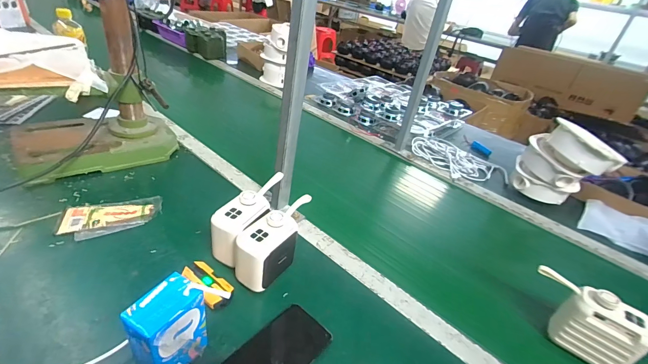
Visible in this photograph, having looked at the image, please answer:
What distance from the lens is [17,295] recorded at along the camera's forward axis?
0.405 m

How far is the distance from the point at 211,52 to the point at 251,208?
1.161m

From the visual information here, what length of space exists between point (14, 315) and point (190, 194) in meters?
0.301

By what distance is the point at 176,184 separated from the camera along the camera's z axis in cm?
65.9

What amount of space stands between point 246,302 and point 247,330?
0.040 metres

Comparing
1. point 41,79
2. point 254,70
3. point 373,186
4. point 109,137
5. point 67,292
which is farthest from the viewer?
point 254,70

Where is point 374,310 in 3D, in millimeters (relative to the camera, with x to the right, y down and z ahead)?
(73, 186, 463)

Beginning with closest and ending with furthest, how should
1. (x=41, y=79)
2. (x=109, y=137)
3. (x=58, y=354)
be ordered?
1. (x=58, y=354)
2. (x=41, y=79)
3. (x=109, y=137)

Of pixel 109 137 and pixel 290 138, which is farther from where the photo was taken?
pixel 109 137

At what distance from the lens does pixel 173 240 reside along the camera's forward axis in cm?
52.3

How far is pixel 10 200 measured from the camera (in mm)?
549

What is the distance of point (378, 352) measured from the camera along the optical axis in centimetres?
41.9

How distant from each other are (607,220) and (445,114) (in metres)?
0.565

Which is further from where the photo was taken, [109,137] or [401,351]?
[109,137]

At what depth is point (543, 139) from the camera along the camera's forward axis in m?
0.769

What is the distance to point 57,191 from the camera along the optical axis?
57.8 cm

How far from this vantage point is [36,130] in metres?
0.657

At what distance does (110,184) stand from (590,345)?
835 millimetres

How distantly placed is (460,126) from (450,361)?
92.9cm

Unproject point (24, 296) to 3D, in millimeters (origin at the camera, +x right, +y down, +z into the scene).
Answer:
(-381, 145, 406)

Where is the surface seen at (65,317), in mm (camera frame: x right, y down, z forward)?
(-319, 168, 394)

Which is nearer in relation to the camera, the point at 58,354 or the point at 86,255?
the point at 58,354

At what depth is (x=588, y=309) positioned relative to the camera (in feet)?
1.418
